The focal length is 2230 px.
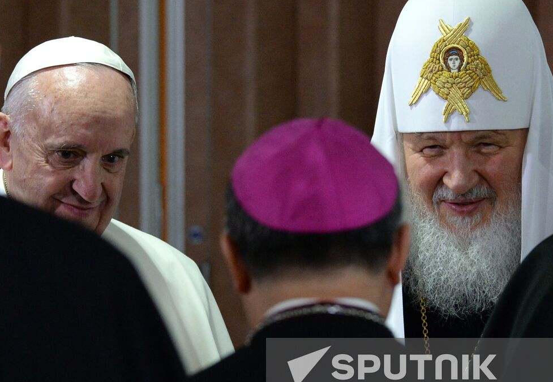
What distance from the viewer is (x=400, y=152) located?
22.5ft

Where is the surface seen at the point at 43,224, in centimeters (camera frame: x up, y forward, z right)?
(-4, 264, -28)

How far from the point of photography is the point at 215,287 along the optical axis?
31.8ft

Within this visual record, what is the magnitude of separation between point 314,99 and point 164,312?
3.30 metres

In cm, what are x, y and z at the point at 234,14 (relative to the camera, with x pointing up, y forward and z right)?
(76, 967, -18)

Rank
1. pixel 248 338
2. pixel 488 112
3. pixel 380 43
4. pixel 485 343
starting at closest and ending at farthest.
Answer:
pixel 248 338
pixel 485 343
pixel 488 112
pixel 380 43

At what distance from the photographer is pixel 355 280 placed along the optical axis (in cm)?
327

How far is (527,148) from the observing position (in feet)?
21.7

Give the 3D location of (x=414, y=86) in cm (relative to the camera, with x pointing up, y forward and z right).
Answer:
(32, 677, 42)

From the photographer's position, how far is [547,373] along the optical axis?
13.5ft

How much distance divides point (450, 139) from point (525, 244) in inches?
15.8

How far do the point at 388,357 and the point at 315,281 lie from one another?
0.24m

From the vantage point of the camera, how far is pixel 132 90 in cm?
678

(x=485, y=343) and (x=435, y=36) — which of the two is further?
(x=435, y=36)

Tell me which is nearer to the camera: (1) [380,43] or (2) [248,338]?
(2) [248,338]

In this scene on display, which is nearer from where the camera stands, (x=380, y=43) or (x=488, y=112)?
(x=488, y=112)

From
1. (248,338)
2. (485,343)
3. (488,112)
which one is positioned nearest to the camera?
(248,338)

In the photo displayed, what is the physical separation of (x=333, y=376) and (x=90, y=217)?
3073mm

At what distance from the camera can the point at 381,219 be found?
3378 mm

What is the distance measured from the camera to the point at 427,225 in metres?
6.74

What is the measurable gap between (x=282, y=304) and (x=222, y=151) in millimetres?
6454

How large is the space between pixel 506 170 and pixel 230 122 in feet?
10.7

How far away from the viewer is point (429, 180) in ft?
21.7
